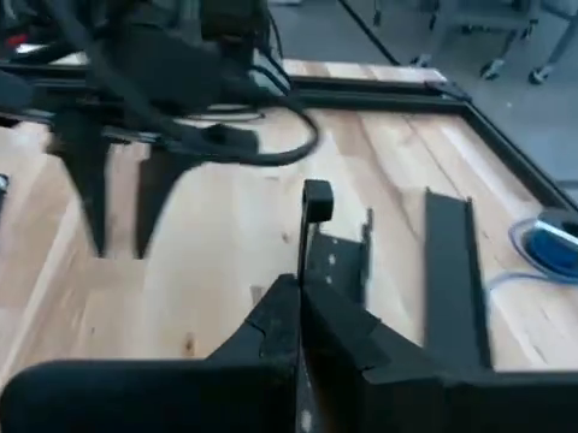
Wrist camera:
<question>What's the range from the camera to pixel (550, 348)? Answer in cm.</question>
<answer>Approx. 33.5 cm.</answer>
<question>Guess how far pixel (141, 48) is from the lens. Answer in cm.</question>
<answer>Approx. 21.2 cm.</answer>
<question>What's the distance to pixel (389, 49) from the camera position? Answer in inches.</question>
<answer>Approx. 113.8 in.</answer>
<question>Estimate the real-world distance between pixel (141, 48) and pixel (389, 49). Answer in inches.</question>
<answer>Approx. 118.6 in.</answer>
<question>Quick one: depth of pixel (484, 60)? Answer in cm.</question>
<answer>Approx. 303.9 cm.</answer>
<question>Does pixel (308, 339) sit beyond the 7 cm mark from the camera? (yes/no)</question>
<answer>Yes.</answer>
